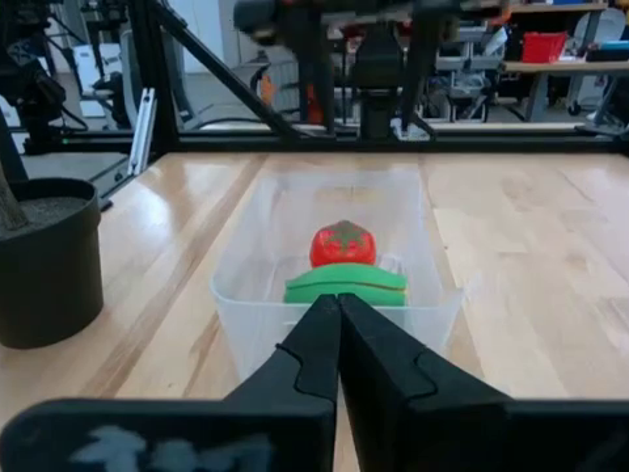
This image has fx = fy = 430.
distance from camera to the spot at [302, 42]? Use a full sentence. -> In this image, the depth of the spot at [302, 42] is roughly 11.4 inches.
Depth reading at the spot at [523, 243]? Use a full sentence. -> The estimated depth of the spot at [523, 243] from the camera is 16.3 inches.
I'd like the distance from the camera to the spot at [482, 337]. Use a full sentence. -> Seen from the camera, the spot at [482, 337] lies at a depth of 12.1 inches.
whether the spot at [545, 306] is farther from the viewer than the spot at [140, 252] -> no
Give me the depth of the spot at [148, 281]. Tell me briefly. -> The spot at [148, 281] is at a depth of 14.8 inches.
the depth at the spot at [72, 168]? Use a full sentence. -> By my estimate, the spot at [72, 168] is 25.6 inches from the camera.
